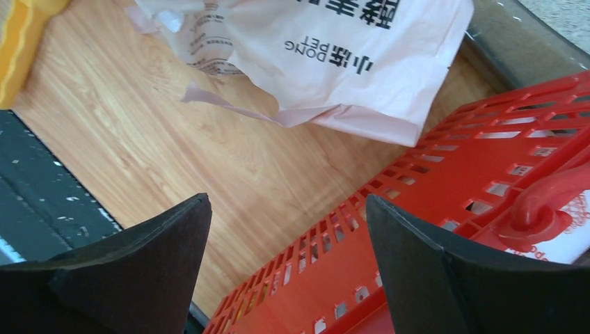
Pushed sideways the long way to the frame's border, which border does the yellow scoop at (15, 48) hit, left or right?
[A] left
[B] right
B

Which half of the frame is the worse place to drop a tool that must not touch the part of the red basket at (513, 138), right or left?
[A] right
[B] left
A

